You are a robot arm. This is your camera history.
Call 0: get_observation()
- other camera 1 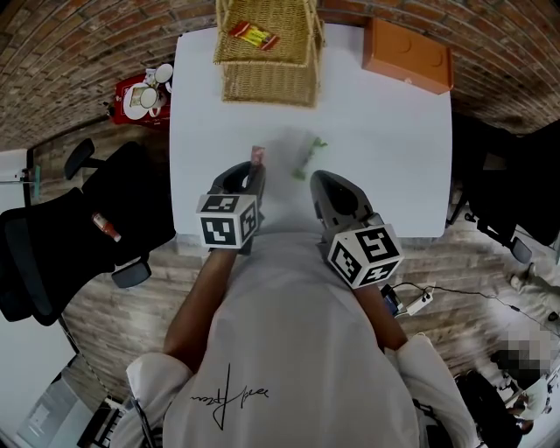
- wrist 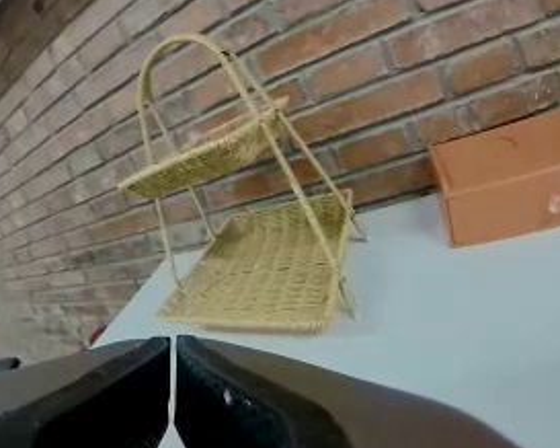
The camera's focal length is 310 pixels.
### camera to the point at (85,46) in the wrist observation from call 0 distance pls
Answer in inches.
It's about 17.7 inches away.

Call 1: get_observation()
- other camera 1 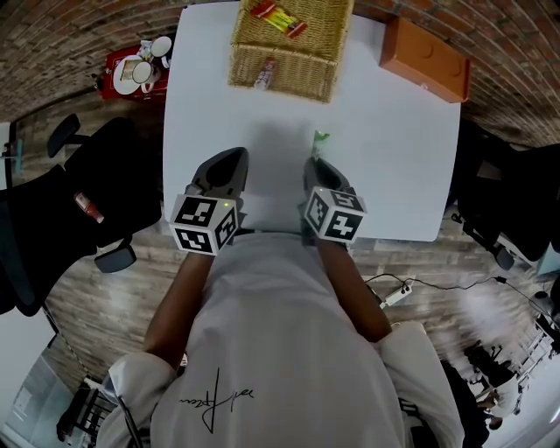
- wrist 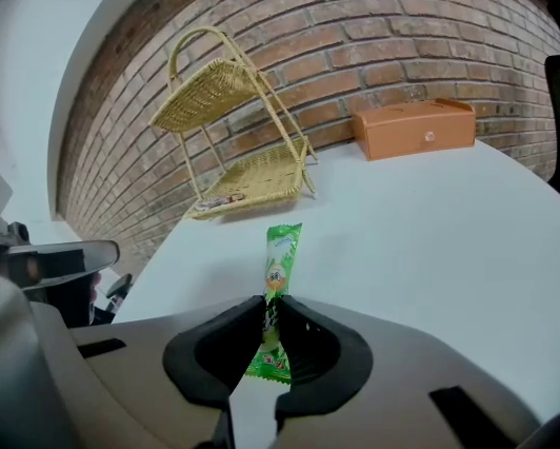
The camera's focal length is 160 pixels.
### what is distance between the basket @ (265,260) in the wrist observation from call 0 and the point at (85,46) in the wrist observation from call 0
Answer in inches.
Around 20.3 inches, point to point.

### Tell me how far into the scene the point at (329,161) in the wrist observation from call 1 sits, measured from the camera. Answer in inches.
Estimated at 13.3 inches.

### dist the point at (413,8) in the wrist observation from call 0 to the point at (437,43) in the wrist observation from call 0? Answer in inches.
Just about 2.2 inches.

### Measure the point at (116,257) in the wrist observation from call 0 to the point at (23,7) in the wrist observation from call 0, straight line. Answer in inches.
Approximately 25.4 inches.

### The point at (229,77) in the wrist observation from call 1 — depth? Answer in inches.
The camera is 5.8 inches from the point at (229,77) in the wrist observation from call 1.

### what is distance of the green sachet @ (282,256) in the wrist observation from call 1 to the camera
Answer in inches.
The camera is 4.6 inches from the green sachet @ (282,256) in the wrist observation from call 1.

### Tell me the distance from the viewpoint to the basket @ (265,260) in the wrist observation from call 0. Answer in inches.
The depth is 18.3 inches.

